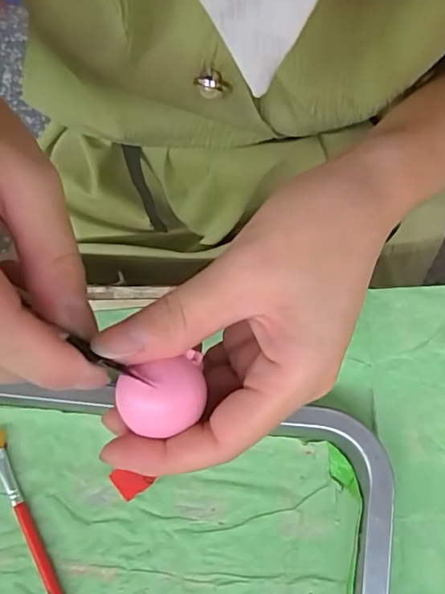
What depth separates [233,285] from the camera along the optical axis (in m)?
0.16

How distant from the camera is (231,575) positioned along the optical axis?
0.795 feet

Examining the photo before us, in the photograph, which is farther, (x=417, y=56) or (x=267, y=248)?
(x=417, y=56)

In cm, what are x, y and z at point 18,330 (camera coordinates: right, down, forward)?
(-5.5, 1.0, 14.2)

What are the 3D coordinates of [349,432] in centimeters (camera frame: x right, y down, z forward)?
(6.2, 6.6, 23.8)

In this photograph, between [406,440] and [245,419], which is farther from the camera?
[406,440]

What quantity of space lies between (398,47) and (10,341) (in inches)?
6.88

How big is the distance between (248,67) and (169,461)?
0.13 metres

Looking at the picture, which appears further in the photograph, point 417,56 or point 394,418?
point 394,418

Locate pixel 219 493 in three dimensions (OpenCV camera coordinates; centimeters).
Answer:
(-0.1, 10.2, 25.6)

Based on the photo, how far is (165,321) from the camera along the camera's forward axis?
0.16m

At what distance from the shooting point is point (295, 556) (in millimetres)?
243

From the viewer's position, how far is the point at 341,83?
22.7 cm

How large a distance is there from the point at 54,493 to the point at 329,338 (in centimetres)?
18.6

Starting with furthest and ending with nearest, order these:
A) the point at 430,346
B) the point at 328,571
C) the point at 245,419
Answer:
the point at 430,346 → the point at 328,571 → the point at 245,419

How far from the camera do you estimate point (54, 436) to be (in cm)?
27.2

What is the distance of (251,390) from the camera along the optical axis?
0.16 m

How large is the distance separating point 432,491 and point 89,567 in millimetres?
181

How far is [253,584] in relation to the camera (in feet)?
0.79

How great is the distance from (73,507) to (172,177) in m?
0.23

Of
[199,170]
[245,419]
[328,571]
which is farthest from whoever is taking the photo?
[199,170]

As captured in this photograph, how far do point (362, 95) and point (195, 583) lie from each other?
0.24 metres

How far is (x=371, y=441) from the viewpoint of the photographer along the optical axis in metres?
0.24
